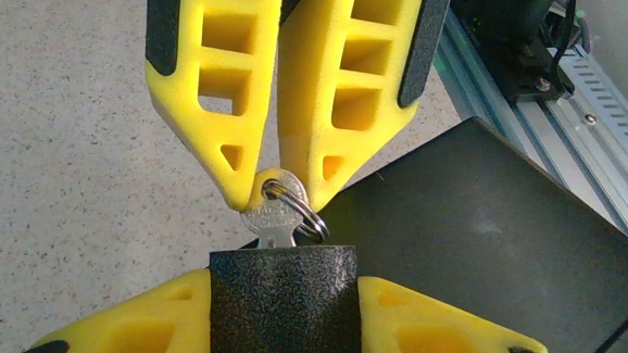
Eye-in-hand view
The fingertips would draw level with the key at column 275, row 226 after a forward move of 1 centimetre.
